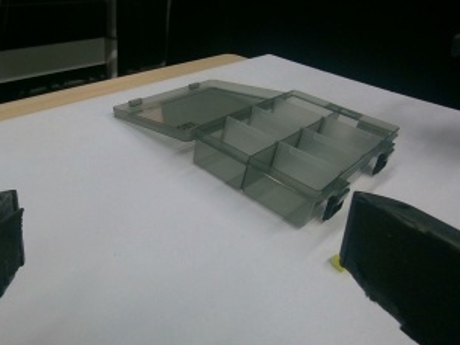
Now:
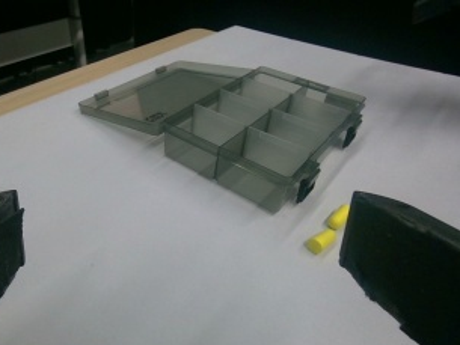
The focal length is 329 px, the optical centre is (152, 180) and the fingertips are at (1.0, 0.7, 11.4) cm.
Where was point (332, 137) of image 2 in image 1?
[363, 160]
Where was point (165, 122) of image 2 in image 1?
[197, 129]
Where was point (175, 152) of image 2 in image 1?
[204, 161]
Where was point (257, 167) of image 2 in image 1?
[287, 179]
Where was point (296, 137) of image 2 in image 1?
[326, 156]
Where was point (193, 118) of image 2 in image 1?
[224, 130]
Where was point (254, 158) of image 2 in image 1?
[284, 171]
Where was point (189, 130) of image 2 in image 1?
[220, 140]
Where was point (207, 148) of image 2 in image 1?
[238, 157]
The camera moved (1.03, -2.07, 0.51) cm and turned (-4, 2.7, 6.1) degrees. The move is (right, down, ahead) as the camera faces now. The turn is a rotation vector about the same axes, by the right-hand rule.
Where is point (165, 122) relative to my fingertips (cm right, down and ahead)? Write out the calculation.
Match in image 1: (197, 129)
Lens distortion: small
Without the rotation = (197, 129) rotated by (4, -2.7, -6.1) degrees = (175, 102)
Shift in y = 102 - 122 = -20 px
Pixels from centre = 102 - 180 = -78 px
Depth = (focal length * move down - pixels from centre * move ahead) / shift = (329 * (-2.07) - (-78) * 0.51) / (-20) = (-681.03 - (-39.78)) / (-20) = -641.25 / (-20) = 32.1 cm
Right of the camera = (x - centre x) * depth / focal length = (165 - 152) * 32.1 / 329 = 1.3 cm
Down from the camera = (y - centre y) * depth / focal length = (122 - 180) * 32.1 / 329 = -5.7 cm
From the fingertips = (right, down, depth) - fingertips = (1.3, -5.7, 32.1) - (1.0, 0.7, 11.4) = (0.3, -6.4, 20.7) cm
If I closed now, would that point be between the fingertips? no
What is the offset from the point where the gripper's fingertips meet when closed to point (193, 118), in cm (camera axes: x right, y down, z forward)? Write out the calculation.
Match in image 1: (224, 130)
Lens distortion: small
Without the rotation = (224, 130) rotated by (4, -2.7, -6.1) degrees = (202, 100)
Shift in y = 100 - 118 = -18 px
Pixels from centre = 100 - 180 = -80 px
Depth = (focal length * move down - pixels from centre * move ahead) / shift = (329 * (-2.07) - (-80) * 0.51) / (-18) = (-681.03 - (-40.8)) / (-18) = -640.23 / (-18) = 35.6 cm
Right of the camera = (x - centre x) * depth / focal length = (193 - 152) * 35.6 / 329 = 4.4 cm
Down from the camera = (y - centre y) * depth / focal length = (118 - 180) * 35.6 / 329 = -6.7 cm
From the fingertips = (right, down, depth) - fingertips = (4.4, -6.7, 35.6) - (1.0, 0.7, 11.4) = (3.4, -7.4, 24.2) cm
If I closed now, would that point be between the fingertips? no
